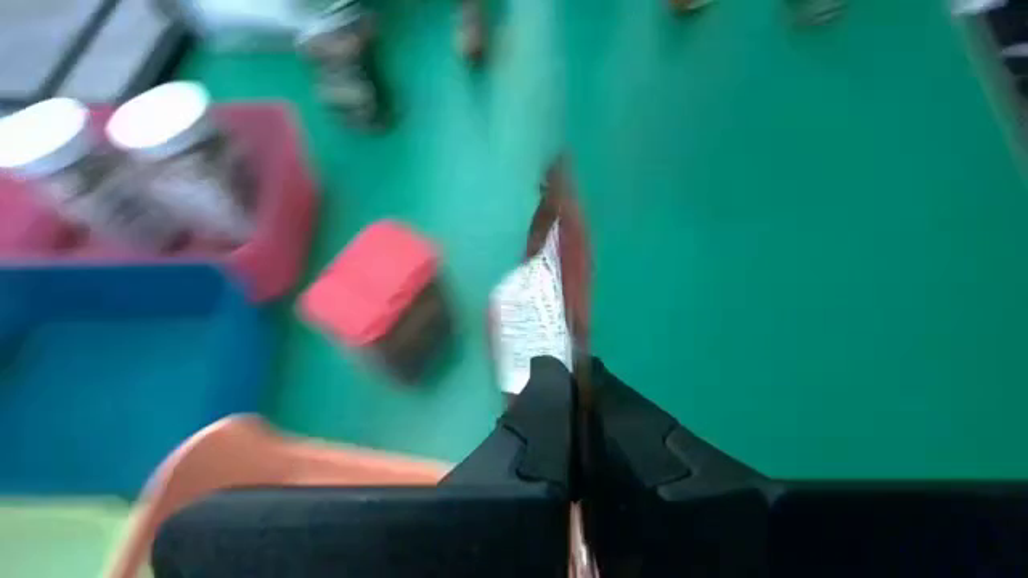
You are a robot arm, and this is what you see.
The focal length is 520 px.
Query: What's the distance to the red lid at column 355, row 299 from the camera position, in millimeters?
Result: About 270 mm from the camera.
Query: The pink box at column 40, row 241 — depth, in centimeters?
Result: Maybe 35.7 cm.
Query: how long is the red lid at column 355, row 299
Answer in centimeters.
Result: I make the red lid at column 355, row 299 about 6.9 cm.
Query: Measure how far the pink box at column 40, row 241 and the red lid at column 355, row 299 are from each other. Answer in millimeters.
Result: Around 264 mm, point to point.
